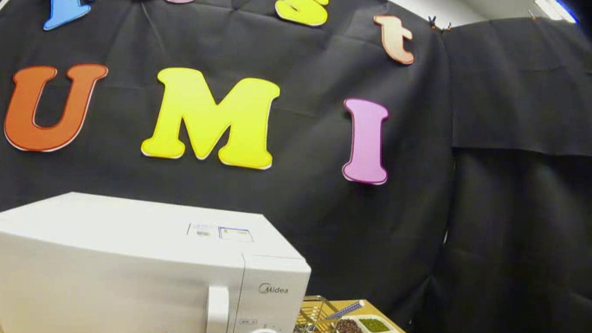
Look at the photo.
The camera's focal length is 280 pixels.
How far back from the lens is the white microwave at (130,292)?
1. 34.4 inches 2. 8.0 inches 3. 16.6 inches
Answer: 2.
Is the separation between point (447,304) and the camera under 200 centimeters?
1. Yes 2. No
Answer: 1.
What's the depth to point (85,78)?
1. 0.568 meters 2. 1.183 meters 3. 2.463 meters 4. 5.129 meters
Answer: 1.
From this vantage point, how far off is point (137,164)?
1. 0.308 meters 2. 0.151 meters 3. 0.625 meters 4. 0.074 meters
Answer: 3.
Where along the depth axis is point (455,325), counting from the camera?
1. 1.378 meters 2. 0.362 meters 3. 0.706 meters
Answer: 3.
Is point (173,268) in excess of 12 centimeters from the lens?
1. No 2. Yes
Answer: 2.
